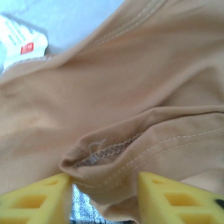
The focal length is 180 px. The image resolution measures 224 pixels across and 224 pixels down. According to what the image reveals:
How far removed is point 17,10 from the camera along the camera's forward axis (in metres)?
0.105

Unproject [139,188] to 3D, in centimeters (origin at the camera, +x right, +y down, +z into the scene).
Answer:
(1.3, 3.6, 8.7)

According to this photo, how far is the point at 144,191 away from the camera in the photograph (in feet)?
0.257

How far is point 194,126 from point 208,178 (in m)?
0.037

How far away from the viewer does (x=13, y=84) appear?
0.333ft

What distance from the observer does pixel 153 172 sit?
0.100m

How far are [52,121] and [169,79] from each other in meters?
0.071

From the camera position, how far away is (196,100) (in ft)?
0.362

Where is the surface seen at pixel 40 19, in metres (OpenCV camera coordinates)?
(-0.043, -0.055, 0.106)

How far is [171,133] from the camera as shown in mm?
101

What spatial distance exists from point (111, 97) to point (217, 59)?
6.5cm

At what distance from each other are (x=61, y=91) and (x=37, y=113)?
19 millimetres

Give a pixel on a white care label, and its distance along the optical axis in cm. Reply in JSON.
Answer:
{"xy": [17, 44], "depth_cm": 10.7}

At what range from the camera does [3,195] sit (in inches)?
2.61

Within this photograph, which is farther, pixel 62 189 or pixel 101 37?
pixel 101 37

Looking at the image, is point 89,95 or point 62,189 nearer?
point 62,189

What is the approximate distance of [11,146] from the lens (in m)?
0.101
